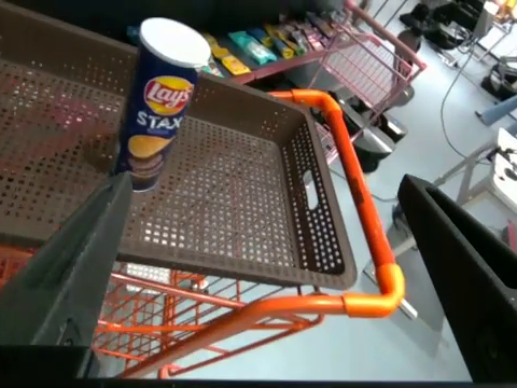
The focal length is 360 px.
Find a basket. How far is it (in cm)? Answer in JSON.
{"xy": [11, 109], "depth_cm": 47.1}
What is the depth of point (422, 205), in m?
0.107
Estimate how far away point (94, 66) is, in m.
0.539
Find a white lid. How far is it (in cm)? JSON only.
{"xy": [176, 43], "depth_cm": 35.1}
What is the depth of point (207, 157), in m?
0.572
